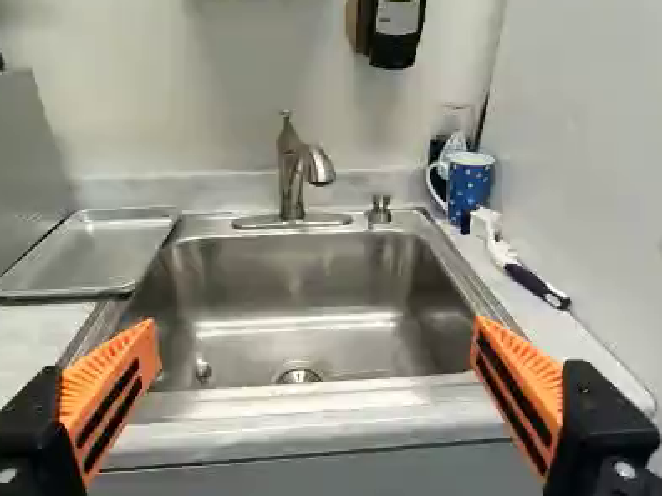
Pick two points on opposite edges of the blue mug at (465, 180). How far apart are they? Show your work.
True span ≈ 12.3 cm
Edges: (448, 155), (482, 205)
Span in pixels = √((482 - 448)² + (205 - 155)²) = 60 px
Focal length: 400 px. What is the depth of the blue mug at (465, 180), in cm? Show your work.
Distance from the camera = focal length × true span / span in pixels = 400 × 12.3 / 60 = 82.0 cm
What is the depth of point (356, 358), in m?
0.817
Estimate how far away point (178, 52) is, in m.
0.808
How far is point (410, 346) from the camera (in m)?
0.809
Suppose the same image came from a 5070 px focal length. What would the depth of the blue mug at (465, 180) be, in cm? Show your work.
Distance from the camera = focal length × true span / span in pixels = 5070 × 12.3 / 60 = 1039.3 cm
